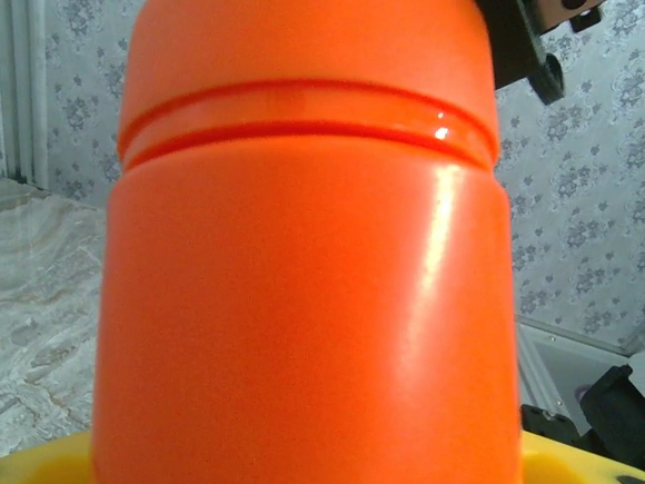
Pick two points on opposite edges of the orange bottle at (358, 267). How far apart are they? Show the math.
Real span ≈ 5.5 cm
Edge pixels: (105, 267), (510, 267)
Apparent span = 510 − 105 = 405 px
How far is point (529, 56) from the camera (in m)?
0.11
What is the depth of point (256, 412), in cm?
4.6
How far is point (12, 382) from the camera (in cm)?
36.8
